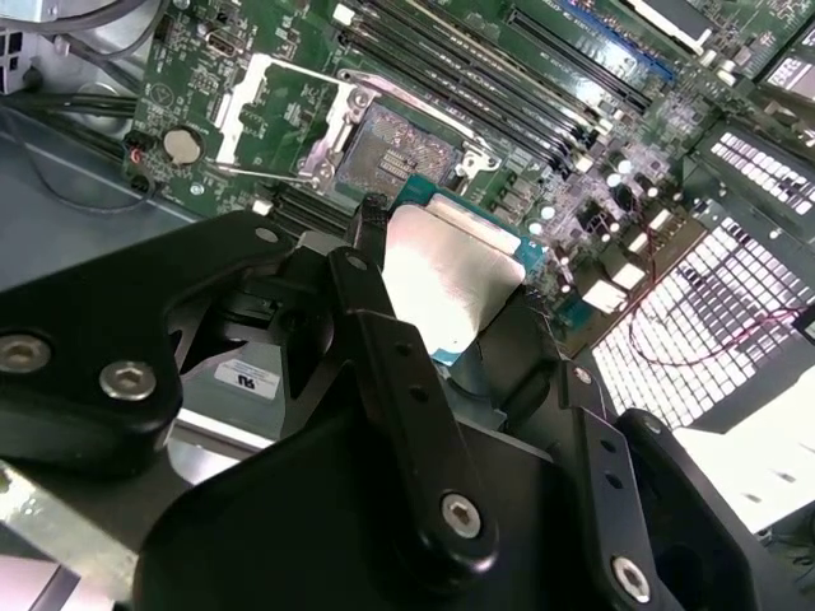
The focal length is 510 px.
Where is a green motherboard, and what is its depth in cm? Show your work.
Location: (558, 113)
Opposite edges: (135, 149), (693, 149)
Size in the image = 693 - 135 = 558 px
True size ~ 31.4 cm
Depth = focal length * true size / size in the image = 510 * 31.4 / 558 = 28.7 cm
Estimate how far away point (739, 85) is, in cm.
20.9
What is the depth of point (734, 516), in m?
0.091
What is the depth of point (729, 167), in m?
0.263
